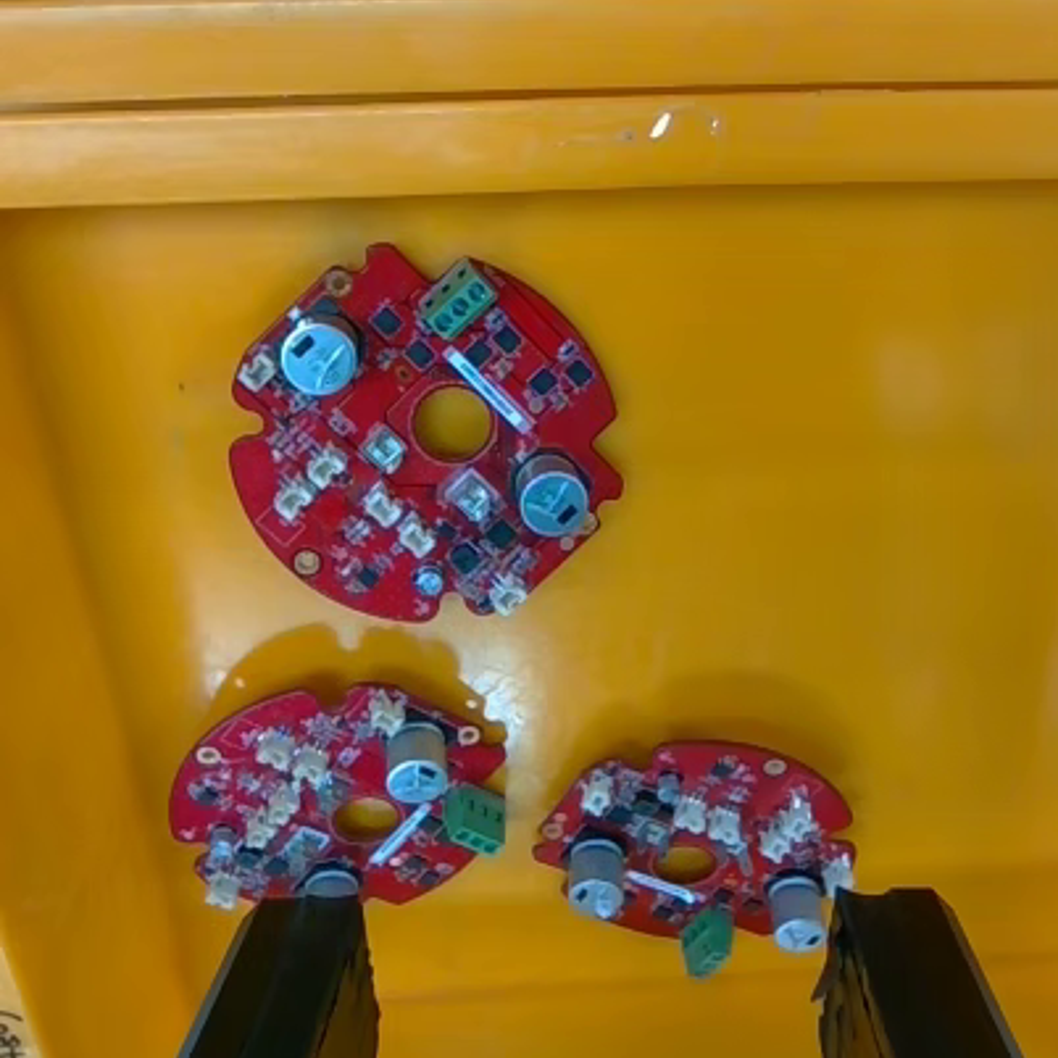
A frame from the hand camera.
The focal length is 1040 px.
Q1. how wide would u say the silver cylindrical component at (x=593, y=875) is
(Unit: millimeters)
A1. 15 mm

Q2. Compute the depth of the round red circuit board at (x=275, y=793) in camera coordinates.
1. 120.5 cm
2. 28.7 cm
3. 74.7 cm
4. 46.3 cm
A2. 2

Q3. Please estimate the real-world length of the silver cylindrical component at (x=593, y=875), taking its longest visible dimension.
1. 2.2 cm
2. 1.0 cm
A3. 1

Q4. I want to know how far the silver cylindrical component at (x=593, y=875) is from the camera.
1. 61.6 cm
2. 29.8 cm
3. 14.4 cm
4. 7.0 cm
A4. 2

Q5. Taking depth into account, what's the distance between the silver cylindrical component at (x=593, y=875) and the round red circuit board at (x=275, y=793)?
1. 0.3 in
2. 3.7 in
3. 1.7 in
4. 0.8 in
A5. 2

